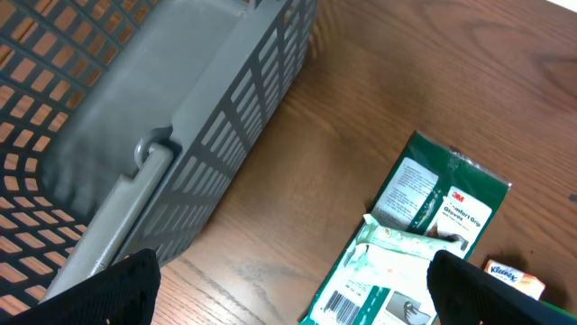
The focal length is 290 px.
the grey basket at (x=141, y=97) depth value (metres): 0.407
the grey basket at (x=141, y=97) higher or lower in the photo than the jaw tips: higher
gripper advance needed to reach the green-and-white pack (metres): 0.251
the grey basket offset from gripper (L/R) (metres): left 0.210
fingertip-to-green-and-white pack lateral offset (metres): right 0.197
